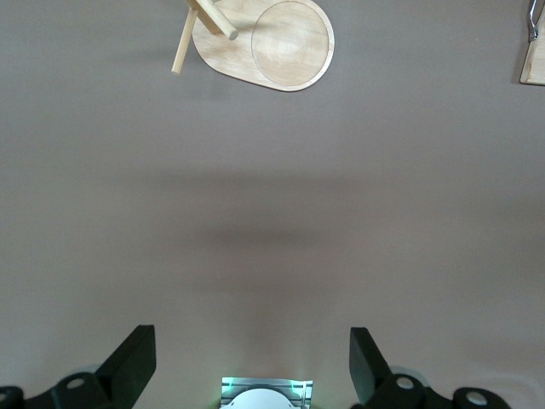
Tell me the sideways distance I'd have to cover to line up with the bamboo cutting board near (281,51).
1.9 cm right

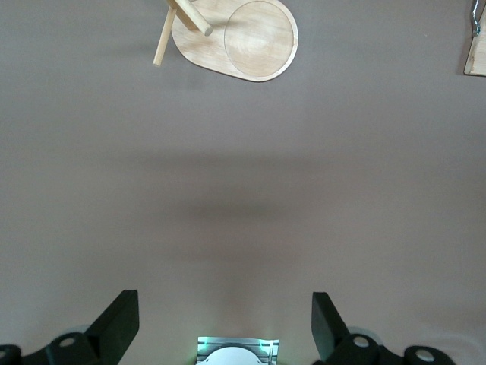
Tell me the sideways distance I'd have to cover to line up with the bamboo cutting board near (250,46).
1.9 cm right

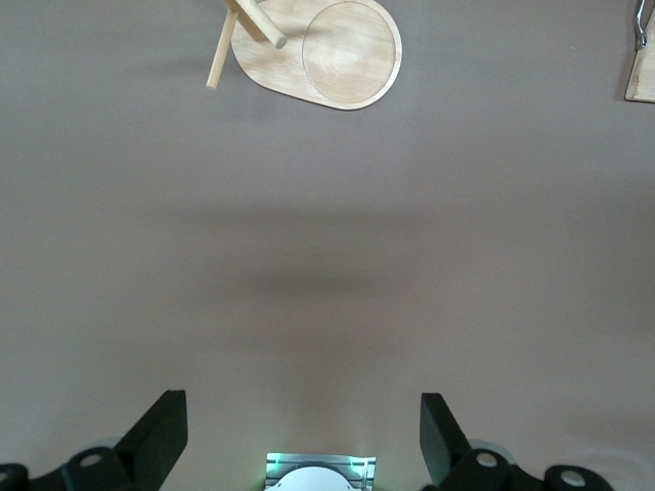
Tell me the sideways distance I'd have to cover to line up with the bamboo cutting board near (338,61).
1.9 cm right

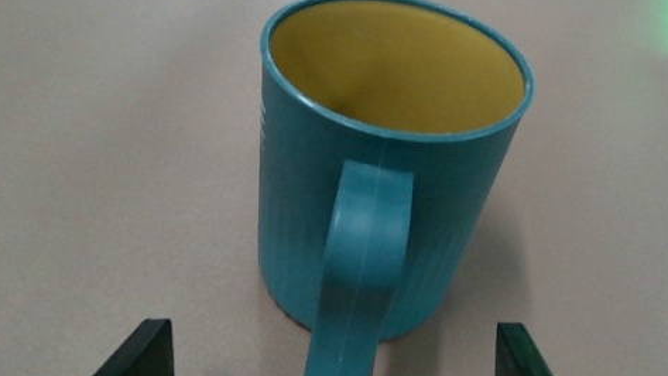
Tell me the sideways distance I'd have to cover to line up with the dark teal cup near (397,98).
2.0 cm right

